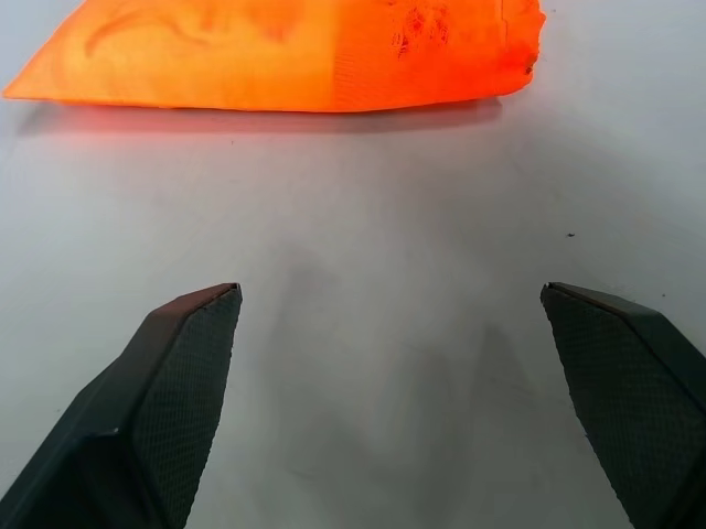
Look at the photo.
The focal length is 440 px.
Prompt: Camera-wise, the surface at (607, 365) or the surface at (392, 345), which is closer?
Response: surface at (607, 365)

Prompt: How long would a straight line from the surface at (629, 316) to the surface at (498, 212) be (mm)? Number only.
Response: 66

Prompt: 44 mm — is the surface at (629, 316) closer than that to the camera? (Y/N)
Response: N.

